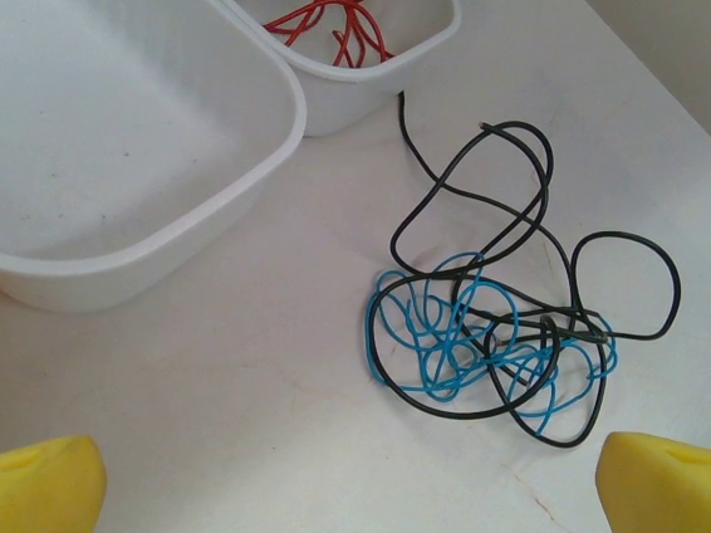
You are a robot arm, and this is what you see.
Operator: Checking: how far is the point at (122, 335) from my camera right now, in inches?
Robot: That's 8.5 inches.
Operator: What depth does the camera see the point at (254, 430) at, in inches?
Robot: Estimated at 8.6 inches.
Operator: Estimate depth: the point at (455, 291). (in inches)
Robot: Estimated at 11.5 inches.
Operator: Quick one: depth of the point at (32, 206), in inches?
Robot: Maybe 8.9 inches.
Operator: What's the z-distance of the point at (201, 384) from the camera, in inches?
Robot: Roughly 8.6 inches.
